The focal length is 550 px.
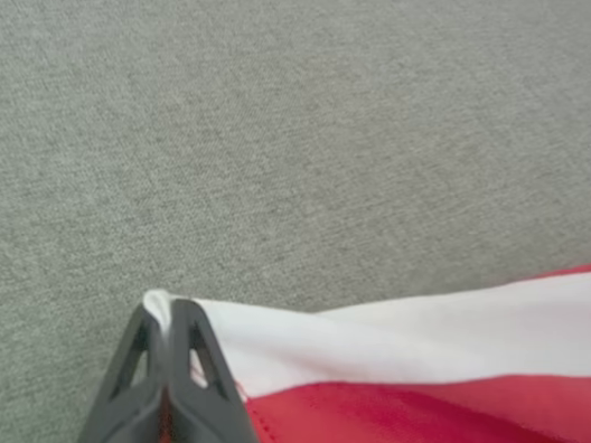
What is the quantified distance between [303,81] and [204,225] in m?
0.067

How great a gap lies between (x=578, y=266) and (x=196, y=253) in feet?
0.370

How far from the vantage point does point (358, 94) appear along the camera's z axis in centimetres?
18.2

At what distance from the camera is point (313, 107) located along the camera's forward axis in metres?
0.169

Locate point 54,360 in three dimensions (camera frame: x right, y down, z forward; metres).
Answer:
(-0.045, 0.027, 0.097)

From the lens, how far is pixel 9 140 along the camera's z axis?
118mm

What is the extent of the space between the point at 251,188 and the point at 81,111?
0.047 meters

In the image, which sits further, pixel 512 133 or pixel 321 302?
pixel 512 133

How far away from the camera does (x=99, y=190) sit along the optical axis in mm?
121

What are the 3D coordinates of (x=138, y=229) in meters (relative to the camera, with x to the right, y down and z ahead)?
(-0.035, 0.002, 0.120)

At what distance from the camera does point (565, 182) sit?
0.661 ft

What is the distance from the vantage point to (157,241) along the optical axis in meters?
0.120

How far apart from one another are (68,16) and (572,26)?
22.2 centimetres

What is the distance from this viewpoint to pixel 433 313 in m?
0.144

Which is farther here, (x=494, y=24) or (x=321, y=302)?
(x=494, y=24)

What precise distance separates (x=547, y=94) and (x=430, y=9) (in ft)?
0.175

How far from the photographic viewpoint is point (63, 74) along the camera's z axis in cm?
13.6

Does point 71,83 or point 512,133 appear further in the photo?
point 512,133

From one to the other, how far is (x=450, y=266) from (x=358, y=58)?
77 mm

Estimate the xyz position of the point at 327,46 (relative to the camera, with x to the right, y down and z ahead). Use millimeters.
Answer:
(9, -57, 191)

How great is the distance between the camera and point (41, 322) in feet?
0.325
